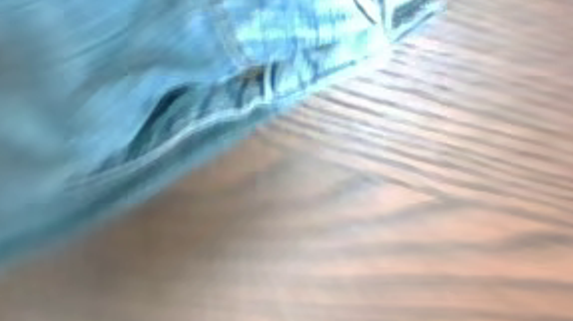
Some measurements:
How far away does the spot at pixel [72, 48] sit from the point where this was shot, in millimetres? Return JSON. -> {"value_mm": 235}
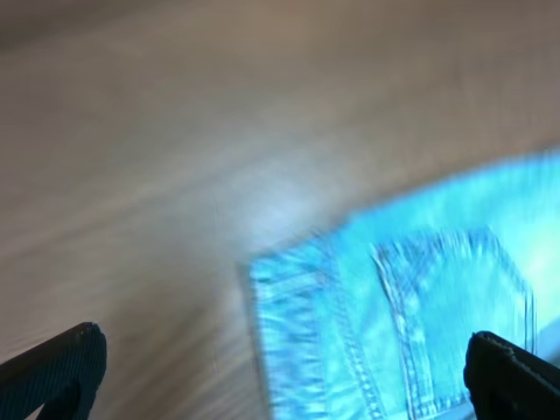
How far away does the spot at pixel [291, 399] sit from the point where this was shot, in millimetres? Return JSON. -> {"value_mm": 277}
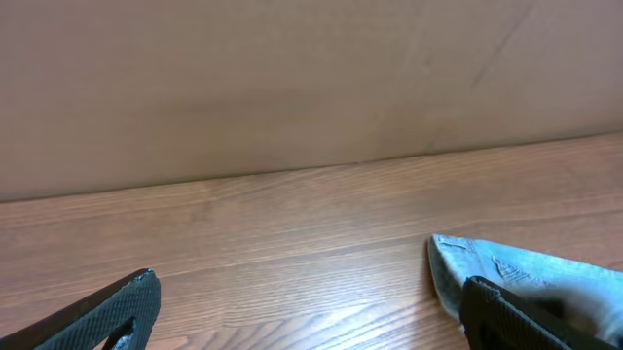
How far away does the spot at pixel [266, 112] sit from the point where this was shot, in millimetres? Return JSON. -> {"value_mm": 446}
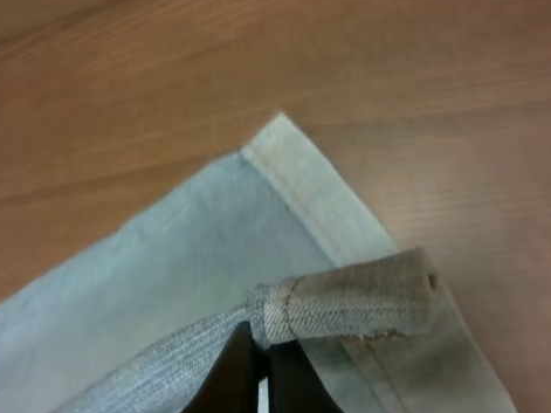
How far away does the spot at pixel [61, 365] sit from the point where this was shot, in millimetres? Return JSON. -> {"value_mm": 264}
